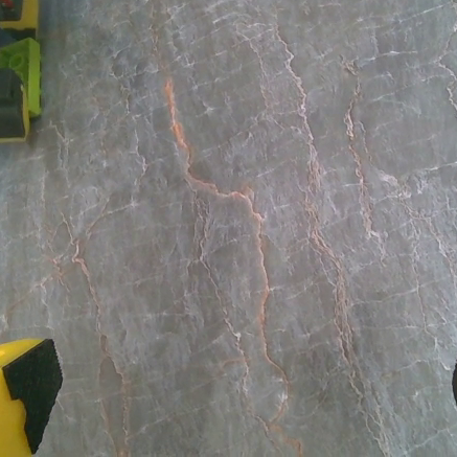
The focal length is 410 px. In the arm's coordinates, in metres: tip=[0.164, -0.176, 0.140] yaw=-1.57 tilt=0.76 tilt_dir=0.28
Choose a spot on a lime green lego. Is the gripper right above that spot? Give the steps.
Lime green lego: at (21, 56)
Going straight down, the gripper lands at: (324, 336)
Gap right in the image ≈ -0.217 m
Gap up in the image ≈ 0.203 m
Image right, in the arm's axes = (cos(yaw), sin(yaw)) = (cos(-1.57), sin(-1.57)) = (0.001, -1.000)
Image up, in the arm's axes = (-sin(yaw), cos(yaw)) = (1.000, 0.001)
Move = gap right × image right + gap up × image up = -0.217 × (0.001, -1.000) + 0.203 × (1.000, 0.001) = (0.203, 0.217) m
Target = tip + move = (0.164, -0.176) + (0.203, 0.217) = (0.367, 0.041) m
Length of the move = √(0.203² + 0.217²) = 0.297 m
Lined up (within 0.02 m)? 0.297 ≥ 0.02, so no
